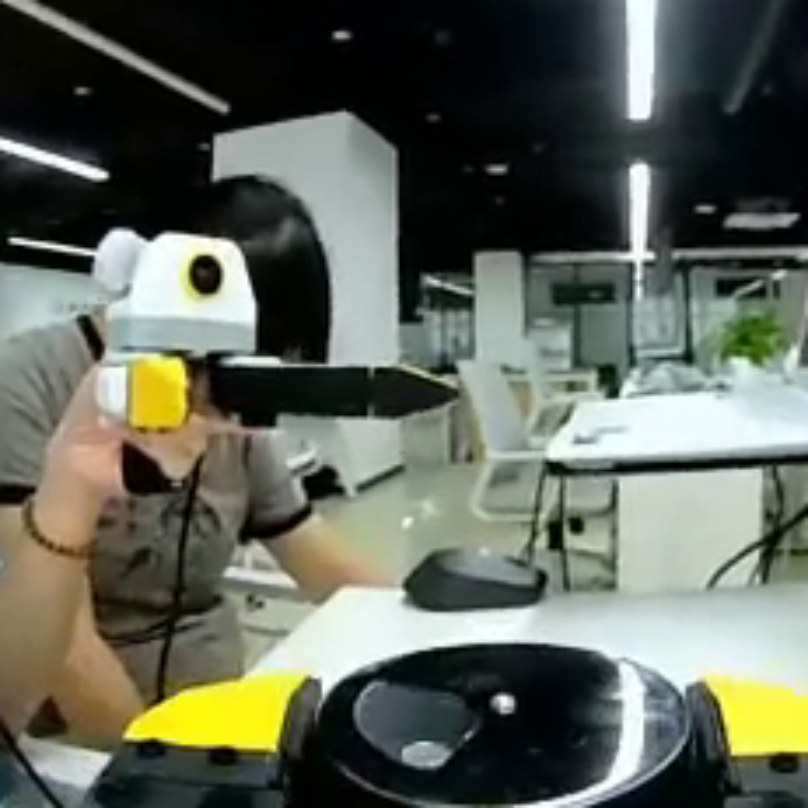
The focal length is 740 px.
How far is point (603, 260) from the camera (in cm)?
530.3
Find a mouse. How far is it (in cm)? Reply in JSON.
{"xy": [473, 575], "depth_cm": 49.2}
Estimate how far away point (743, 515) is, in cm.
192.0
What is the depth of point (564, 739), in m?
0.086
